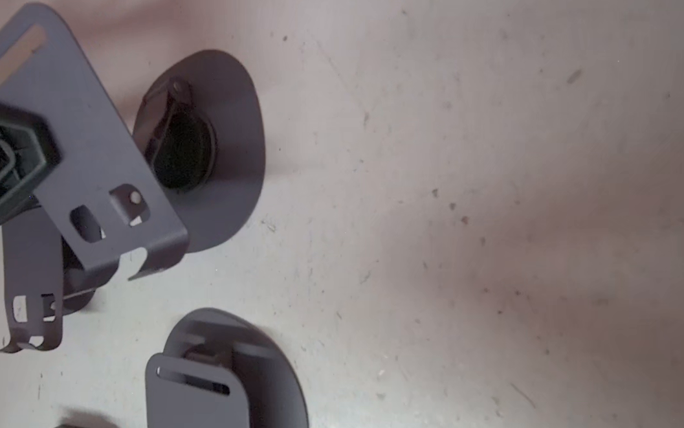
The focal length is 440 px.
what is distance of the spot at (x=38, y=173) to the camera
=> 136 millimetres.
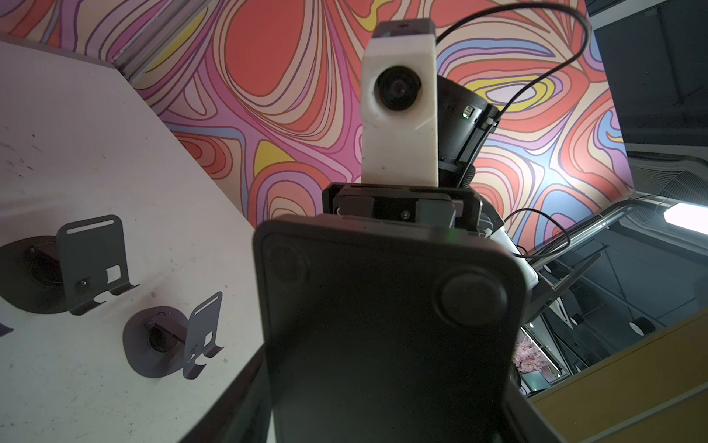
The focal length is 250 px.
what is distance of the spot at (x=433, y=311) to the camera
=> 65 millimetres.
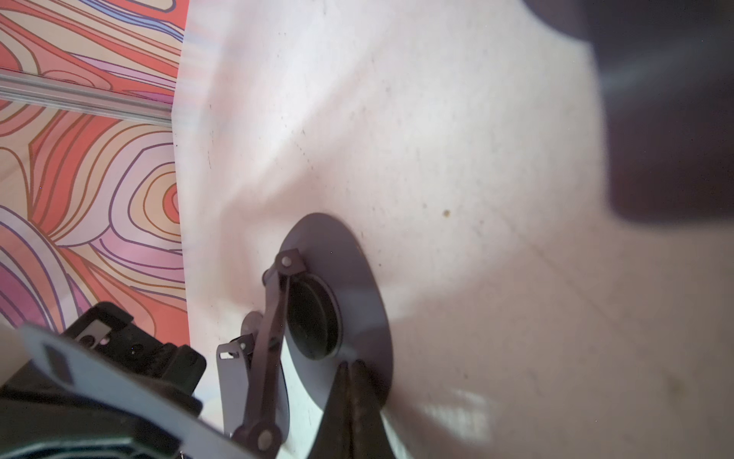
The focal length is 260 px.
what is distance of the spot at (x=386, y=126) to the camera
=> 86 millimetres.
